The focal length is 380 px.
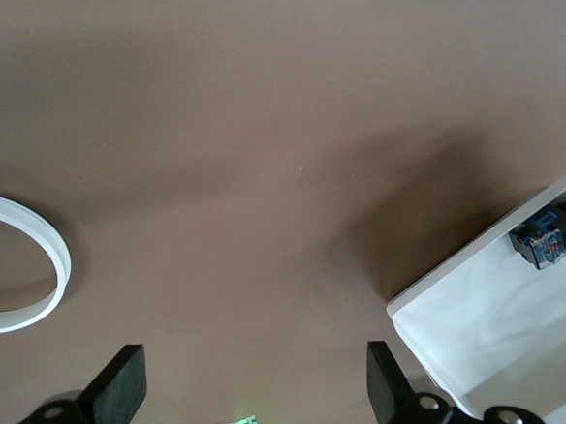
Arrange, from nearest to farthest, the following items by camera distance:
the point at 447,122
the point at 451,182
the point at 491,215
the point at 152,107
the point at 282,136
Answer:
the point at 152,107, the point at 282,136, the point at 447,122, the point at 451,182, the point at 491,215

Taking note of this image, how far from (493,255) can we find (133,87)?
47.2cm

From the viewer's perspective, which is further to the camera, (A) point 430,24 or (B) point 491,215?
(B) point 491,215

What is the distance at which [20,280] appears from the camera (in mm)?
398

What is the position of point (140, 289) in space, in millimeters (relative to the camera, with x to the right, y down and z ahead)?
(-167, 91, 437)

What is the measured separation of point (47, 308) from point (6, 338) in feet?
0.268

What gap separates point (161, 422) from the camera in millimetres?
567

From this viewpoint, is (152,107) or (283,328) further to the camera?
(283,328)

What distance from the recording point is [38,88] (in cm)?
31.3

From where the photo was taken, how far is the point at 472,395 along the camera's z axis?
16.67 inches

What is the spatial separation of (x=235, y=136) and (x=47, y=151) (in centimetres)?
17.3

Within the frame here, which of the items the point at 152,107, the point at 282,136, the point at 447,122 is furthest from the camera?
the point at 447,122

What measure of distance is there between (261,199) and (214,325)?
19.2cm

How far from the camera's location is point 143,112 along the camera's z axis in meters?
0.341

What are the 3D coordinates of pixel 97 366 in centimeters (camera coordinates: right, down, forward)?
(-24.0, 20.0, 48.2)

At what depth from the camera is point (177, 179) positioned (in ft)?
1.248

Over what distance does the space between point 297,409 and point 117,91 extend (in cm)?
55.8

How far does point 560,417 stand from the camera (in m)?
0.353

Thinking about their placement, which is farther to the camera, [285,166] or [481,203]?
[481,203]

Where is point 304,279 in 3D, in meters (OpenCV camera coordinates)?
(0.028, 0.086, 0.485)

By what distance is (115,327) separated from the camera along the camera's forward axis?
1.501 ft

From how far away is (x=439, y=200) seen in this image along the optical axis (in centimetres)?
46.9

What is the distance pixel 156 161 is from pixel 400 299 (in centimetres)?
37.2
